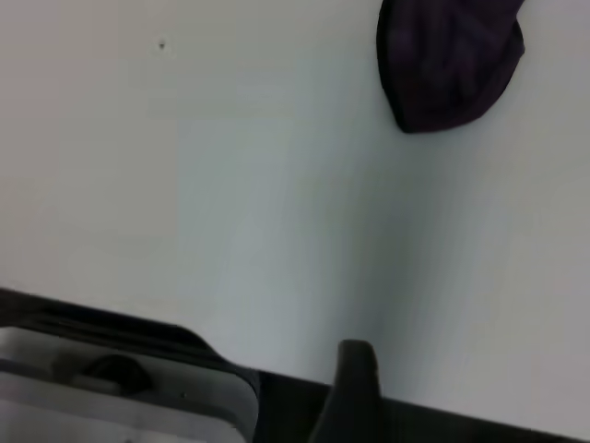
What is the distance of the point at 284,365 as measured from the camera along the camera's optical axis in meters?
0.509

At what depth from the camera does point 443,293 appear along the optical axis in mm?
499

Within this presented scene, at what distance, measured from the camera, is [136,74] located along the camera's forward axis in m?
0.479

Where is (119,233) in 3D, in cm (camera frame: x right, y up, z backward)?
(-15.0, -0.7, -49.6)

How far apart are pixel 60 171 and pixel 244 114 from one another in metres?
0.168

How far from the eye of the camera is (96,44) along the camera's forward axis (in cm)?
47.7

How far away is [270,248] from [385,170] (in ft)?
0.400

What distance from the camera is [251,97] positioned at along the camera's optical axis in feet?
1.577

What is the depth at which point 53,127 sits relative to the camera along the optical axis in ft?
1.594

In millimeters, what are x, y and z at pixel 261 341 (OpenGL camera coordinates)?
(-26, -104, -507)

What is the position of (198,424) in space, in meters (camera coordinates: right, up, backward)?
(-0.128, -0.277, -0.790)

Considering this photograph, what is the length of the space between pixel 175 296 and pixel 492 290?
11.08 inches

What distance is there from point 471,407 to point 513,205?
186mm

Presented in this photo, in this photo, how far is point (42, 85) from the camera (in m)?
0.482

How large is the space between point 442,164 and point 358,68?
0.359 ft

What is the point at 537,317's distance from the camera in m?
0.502

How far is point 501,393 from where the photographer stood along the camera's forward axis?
1.675 feet

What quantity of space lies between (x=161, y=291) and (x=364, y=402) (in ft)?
1.399
